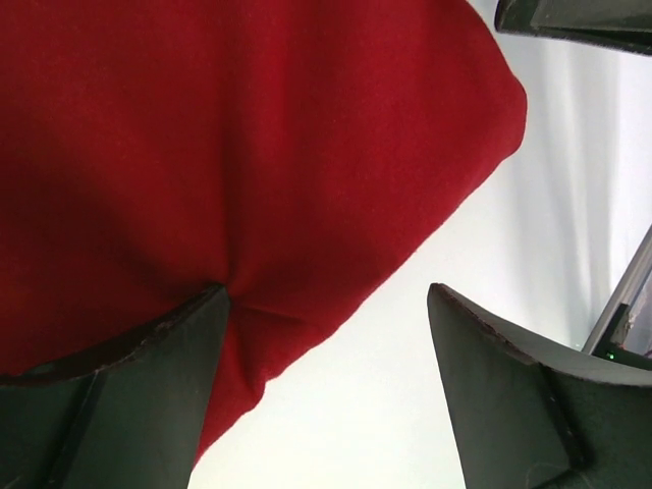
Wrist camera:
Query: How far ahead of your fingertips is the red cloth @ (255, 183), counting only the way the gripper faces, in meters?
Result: Roughly 0.03m.
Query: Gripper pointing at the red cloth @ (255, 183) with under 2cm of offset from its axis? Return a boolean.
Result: False
